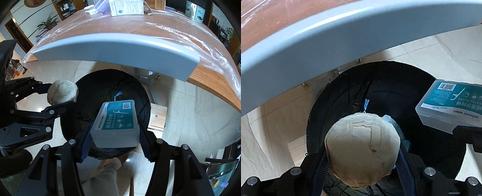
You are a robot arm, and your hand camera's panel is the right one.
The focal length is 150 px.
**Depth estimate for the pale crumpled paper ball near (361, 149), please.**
It's about 0.09 metres away.

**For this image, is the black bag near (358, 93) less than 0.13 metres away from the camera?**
no

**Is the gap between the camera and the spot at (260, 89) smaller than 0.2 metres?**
yes

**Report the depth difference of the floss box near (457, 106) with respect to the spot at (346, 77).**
Just about -0.12 metres.

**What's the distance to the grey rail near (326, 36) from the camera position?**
The grey rail near (326, 36) sits about 0.07 metres away.

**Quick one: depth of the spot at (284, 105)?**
It's about 0.98 metres away.

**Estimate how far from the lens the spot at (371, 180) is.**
Maybe 0.08 metres.

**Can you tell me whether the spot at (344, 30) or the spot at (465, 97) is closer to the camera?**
The spot at (344, 30) is nearer.

